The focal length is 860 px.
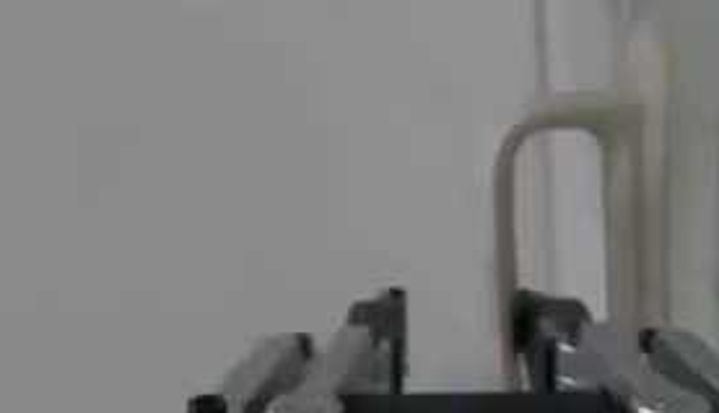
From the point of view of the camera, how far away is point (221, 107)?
0.608m

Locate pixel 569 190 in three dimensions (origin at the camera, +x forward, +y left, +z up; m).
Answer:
(0.527, -0.132, 0.010)

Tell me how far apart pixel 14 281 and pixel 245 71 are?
22.9cm

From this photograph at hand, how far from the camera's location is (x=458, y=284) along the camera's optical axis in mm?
624

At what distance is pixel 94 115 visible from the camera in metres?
0.615

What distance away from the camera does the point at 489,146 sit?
60.2 cm

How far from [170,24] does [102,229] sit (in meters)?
0.156

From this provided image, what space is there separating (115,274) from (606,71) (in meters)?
0.398

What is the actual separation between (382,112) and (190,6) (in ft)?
0.504

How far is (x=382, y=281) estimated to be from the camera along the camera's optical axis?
62.8 centimetres

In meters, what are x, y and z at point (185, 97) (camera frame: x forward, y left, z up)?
(0.609, 0.122, 0.078)

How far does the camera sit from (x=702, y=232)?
0.899ft

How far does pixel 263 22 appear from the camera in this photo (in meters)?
0.594

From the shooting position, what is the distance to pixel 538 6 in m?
0.579

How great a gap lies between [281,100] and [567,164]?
0.675 feet

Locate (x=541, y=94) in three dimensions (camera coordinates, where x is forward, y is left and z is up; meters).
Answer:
(0.592, -0.129, 0.079)

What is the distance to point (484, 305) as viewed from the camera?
0.626 metres
